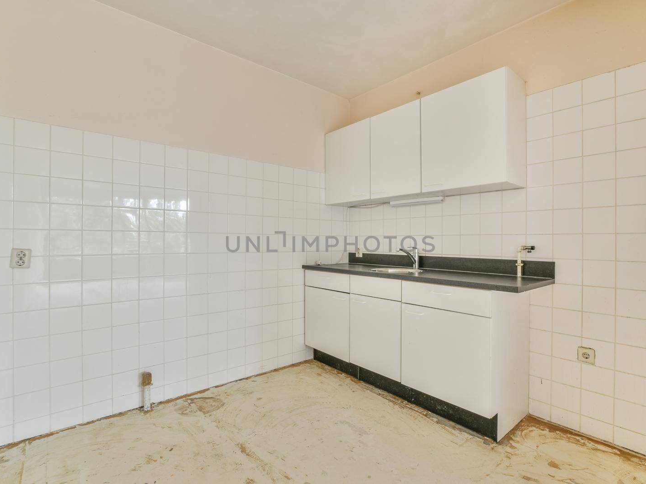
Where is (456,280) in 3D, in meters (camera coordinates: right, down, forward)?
(0.78, 0.22, 1.86)

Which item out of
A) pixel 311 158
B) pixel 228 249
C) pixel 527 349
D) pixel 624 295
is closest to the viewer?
pixel 624 295

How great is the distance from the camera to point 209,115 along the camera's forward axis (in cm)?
245

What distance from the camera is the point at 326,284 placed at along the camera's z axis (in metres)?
2.76

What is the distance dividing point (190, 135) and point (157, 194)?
1.65 ft

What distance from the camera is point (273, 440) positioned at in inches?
71.3

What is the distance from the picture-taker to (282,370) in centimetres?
278

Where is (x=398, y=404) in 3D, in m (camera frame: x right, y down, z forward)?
(0.51, 1.10, 2.16)

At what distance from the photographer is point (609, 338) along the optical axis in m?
1.76

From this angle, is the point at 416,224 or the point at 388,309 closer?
the point at 388,309

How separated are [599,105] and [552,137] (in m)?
0.26

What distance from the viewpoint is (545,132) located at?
2003 mm

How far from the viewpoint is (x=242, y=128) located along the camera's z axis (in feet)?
8.60

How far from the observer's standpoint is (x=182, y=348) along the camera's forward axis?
232 cm

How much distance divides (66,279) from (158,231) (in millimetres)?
568

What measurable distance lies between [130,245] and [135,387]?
36.7 inches

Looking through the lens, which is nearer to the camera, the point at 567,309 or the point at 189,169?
the point at 567,309

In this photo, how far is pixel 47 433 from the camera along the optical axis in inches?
72.9

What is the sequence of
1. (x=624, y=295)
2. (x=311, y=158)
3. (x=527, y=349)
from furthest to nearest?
(x=311, y=158) → (x=527, y=349) → (x=624, y=295)

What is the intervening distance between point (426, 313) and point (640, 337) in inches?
42.5

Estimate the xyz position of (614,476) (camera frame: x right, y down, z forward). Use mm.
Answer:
(1369, 1105, 1484)

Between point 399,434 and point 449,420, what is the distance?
36 centimetres

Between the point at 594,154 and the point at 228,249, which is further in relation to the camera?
the point at 228,249
